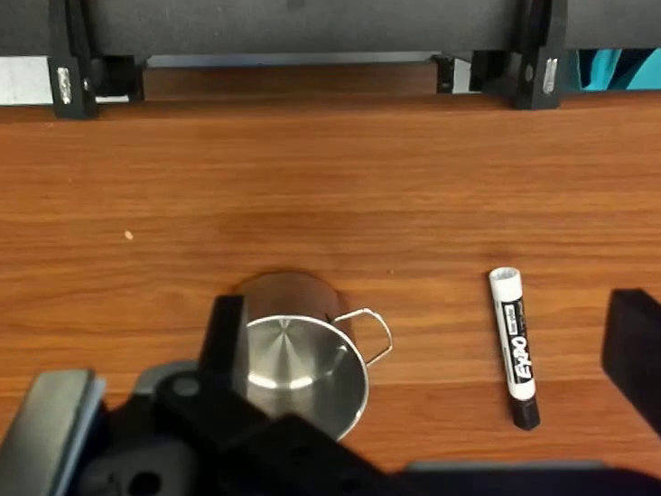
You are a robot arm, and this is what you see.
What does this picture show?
It shows a robot gripper's view of a wood-grain tabletop with a metal cup and a dry-erase marker on it.

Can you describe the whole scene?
A shiny metal cup with a wire handle and a white Expo marker with a black cap are on a wooden surface. Dark gripper parts reach in from the bottom and right edges. A black structure runs along the top, with a bit of teal in the upper right corner.

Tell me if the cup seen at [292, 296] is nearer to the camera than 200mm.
No

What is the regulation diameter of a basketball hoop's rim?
A regulation basketball rim is 18 inches, or about 46 centimetres, in diameter.

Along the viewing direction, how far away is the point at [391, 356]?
459mm

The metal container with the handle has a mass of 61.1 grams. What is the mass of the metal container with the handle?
The metal container has a mass of 61.1 grams.

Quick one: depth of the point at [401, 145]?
402mm

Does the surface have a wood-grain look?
Yes, the surface has a brown wood-grain look.

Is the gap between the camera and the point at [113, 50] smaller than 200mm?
No

